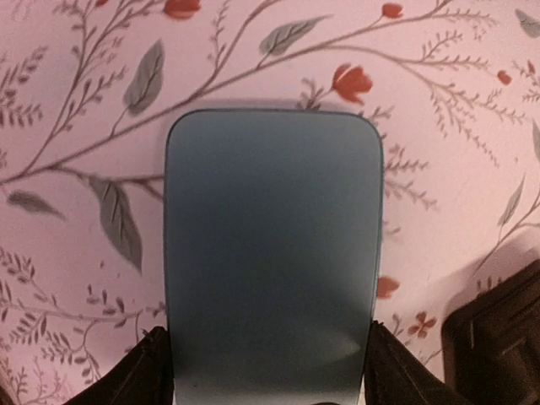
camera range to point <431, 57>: 0.094 meters
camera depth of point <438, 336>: 0.095 meters
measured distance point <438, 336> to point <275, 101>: 0.113 meters
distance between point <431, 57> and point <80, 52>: 0.147 meters
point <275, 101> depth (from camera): 0.095 meters
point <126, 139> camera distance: 0.096 meters
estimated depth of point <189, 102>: 0.095 meters
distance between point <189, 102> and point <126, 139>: 0.027 meters
